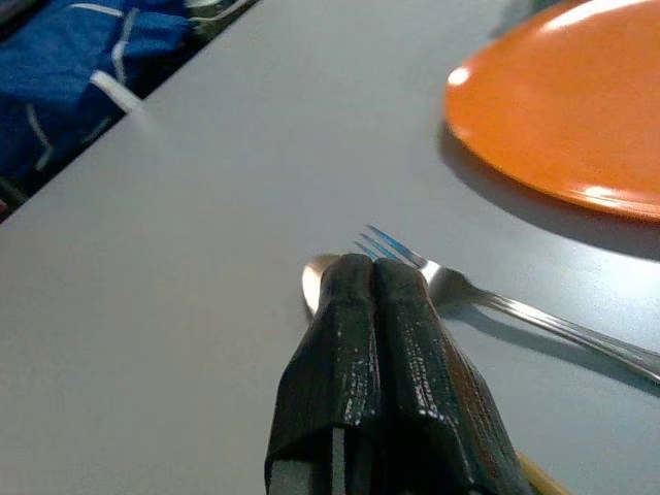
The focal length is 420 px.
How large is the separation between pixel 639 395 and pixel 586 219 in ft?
0.28

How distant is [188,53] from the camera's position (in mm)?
644

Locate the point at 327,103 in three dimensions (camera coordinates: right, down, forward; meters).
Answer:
(-0.007, -0.127, 0.372)

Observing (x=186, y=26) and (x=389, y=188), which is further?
(x=186, y=26)

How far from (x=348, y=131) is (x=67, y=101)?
395 millimetres

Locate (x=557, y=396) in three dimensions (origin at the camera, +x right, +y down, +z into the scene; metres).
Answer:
(0.087, 0.059, 0.163)

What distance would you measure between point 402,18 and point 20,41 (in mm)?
469

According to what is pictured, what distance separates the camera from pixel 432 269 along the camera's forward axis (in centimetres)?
21.7

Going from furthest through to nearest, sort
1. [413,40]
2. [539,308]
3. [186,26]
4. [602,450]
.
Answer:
[186,26] > [413,40] > [539,308] > [602,450]

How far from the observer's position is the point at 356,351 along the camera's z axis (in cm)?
6.5

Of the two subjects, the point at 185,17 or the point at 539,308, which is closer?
the point at 539,308

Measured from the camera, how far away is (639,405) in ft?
0.50

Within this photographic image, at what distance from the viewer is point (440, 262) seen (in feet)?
0.73

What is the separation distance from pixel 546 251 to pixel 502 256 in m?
0.02

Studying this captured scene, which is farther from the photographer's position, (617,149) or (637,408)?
(617,149)

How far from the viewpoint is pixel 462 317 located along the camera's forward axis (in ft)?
0.65

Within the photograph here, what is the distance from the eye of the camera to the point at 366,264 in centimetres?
9.5

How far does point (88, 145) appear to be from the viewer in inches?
22.76

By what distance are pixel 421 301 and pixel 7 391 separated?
0.35 meters

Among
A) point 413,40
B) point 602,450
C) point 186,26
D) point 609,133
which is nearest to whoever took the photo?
point 602,450

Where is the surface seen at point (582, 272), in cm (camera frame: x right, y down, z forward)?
(11.1, 1.2, 18.9)

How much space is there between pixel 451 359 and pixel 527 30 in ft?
1.08

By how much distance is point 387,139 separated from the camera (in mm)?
305
